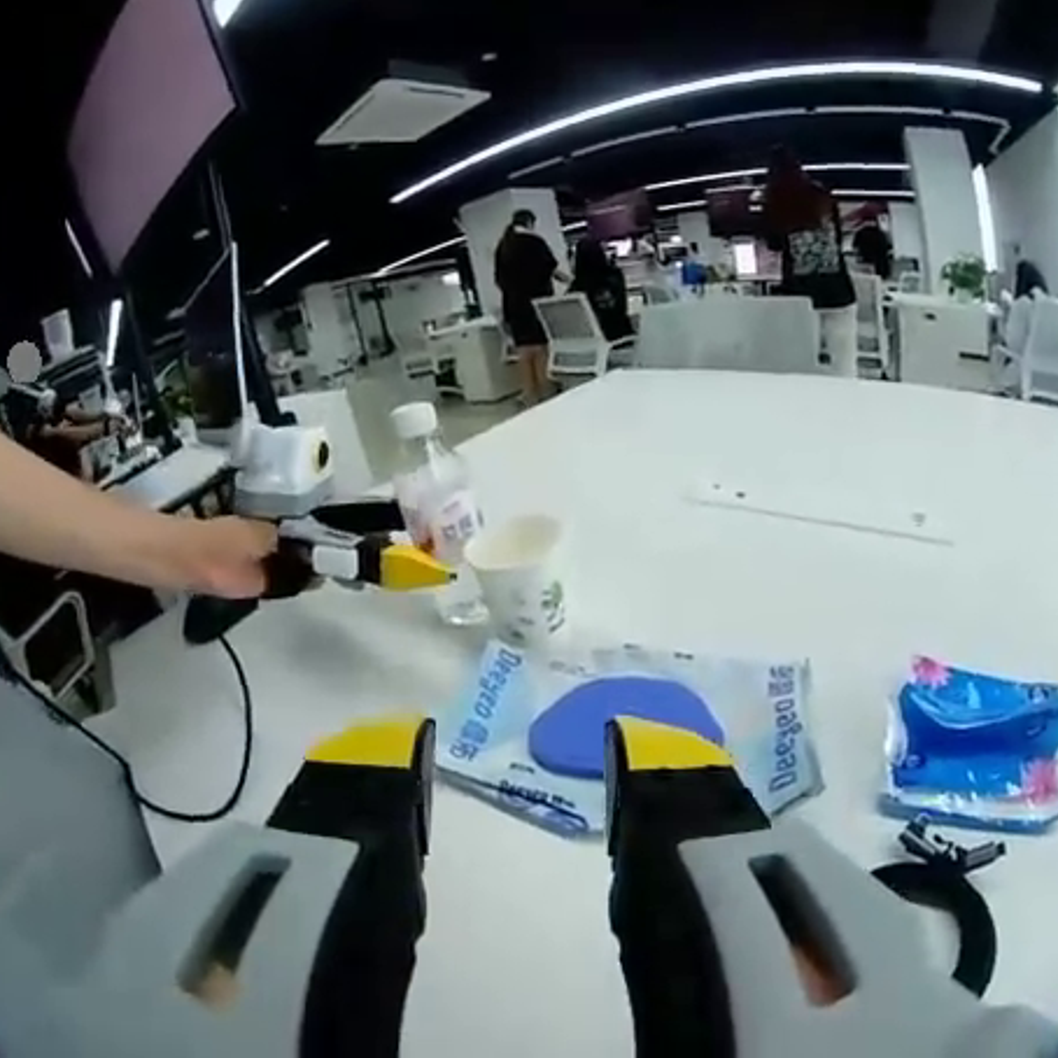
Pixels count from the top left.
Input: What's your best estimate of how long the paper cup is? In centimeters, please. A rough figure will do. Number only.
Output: 9
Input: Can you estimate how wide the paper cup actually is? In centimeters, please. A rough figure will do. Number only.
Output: 5
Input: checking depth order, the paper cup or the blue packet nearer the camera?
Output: blue packet
